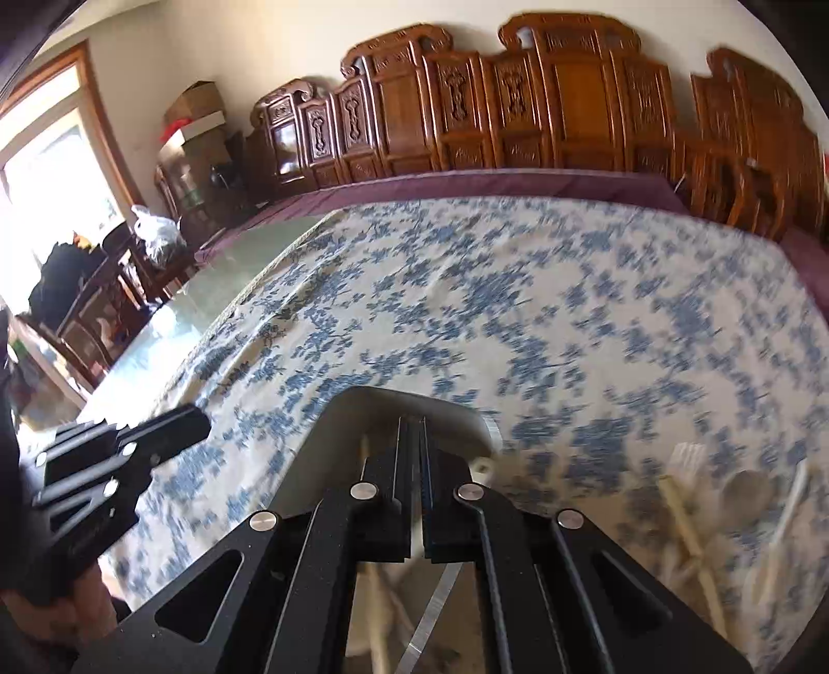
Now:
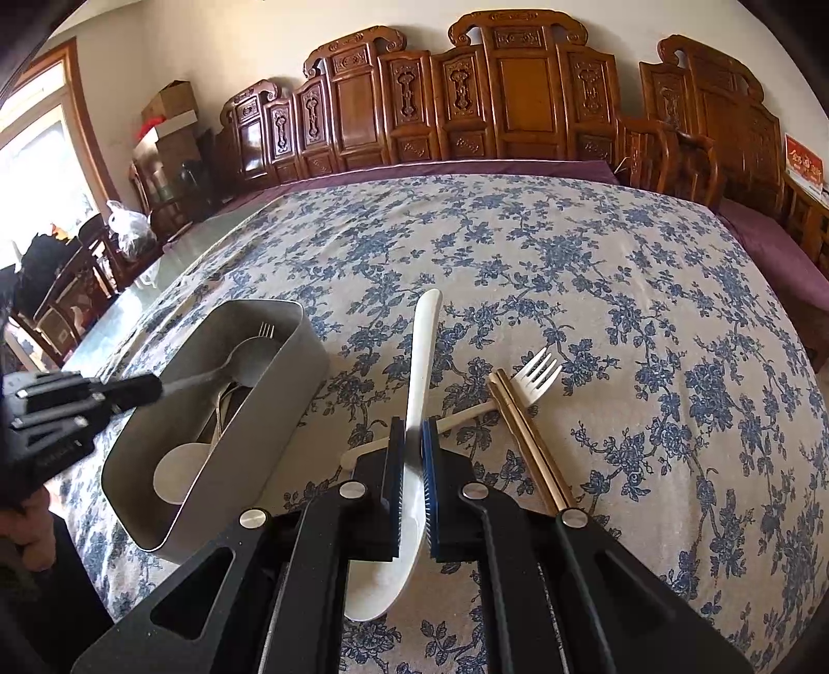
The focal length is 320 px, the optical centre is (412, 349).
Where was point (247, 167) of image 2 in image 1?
[282, 170]
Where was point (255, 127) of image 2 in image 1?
[289, 129]
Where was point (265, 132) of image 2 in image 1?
[300, 134]
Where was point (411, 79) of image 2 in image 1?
[461, 81]
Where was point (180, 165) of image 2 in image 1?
[209, 168]
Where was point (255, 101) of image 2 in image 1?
[288, 102]
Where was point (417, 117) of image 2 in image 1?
[469, 122]
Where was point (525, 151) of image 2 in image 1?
[583, 163]
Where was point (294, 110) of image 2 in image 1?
[332, 111]
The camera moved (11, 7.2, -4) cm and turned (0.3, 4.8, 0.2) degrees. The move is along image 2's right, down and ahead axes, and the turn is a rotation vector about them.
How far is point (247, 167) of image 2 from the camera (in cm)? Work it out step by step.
In image 1: (282, 170)
Lens distortion: too large to triangulate
Estimated depth: about 144.9 cm
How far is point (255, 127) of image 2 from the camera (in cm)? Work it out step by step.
In image 1: (289, 129)
Lens distortion: too large to triangulate
Estimated depth: about 128.1 cm
